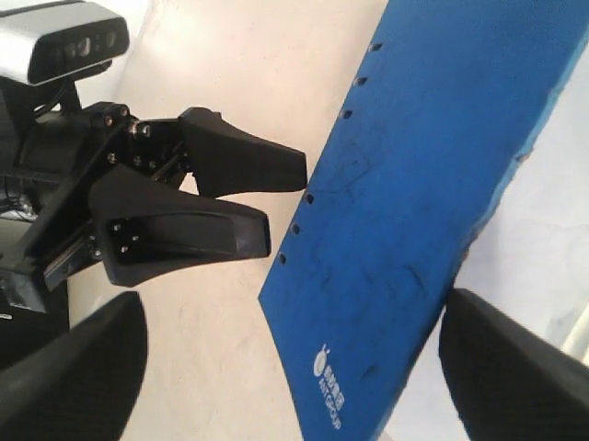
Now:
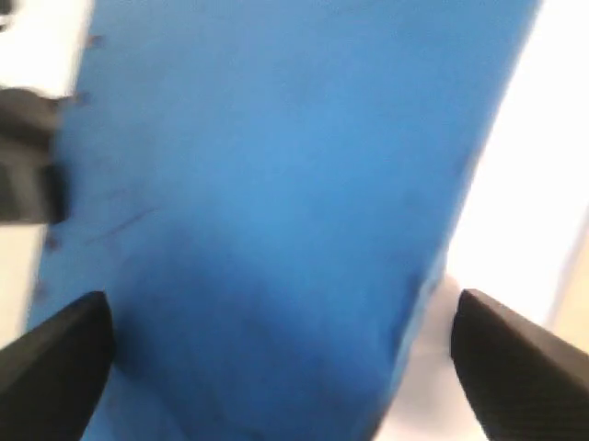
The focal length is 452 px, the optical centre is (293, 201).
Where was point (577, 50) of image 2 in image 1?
out of view
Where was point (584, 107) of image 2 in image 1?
out of view
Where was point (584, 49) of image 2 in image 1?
out of view
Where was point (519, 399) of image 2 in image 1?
on the gripper
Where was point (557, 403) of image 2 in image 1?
on the gripper
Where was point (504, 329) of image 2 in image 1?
on the gripper
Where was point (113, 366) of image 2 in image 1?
on the gripper
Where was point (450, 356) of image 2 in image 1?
on the gripper
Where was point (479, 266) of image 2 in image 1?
out of view
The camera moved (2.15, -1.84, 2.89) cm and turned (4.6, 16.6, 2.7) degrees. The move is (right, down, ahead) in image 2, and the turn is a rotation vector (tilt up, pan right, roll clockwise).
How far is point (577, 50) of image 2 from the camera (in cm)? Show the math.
Same point in image 1: out of view, so can't triangulate
Depth ≈ 13.5 cm
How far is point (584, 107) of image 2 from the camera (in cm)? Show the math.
Same point in image 1: out of view, so can't triangulate
Depth ≈ 13.1 cm
